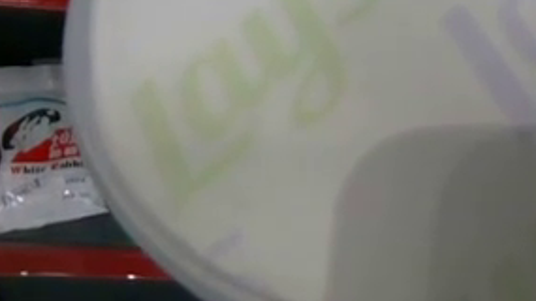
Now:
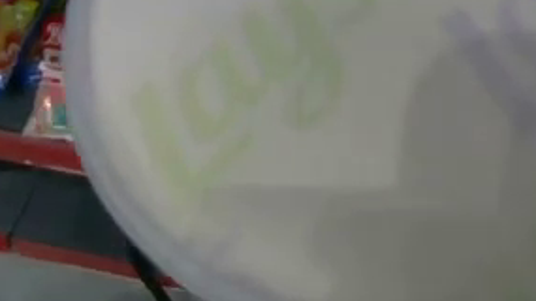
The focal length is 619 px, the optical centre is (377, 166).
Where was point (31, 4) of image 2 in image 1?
out of view
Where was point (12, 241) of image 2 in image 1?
out of view
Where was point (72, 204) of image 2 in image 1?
out of view
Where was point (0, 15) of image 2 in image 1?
out of view
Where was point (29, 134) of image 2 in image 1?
out of view
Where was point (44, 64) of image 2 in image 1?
out of view
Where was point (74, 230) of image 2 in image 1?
out of view
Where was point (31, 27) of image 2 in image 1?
out of view
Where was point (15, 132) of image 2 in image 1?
out of view
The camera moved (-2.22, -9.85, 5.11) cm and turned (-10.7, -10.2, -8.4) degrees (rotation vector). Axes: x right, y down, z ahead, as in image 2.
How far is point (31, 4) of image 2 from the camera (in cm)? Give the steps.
Match in image 1: out of view, so can't triangulate
Depth ~ 76.9 cm
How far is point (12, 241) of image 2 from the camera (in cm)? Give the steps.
Match in image 1: out of view, so can't triangulate
Depth ~ 111.9 cm
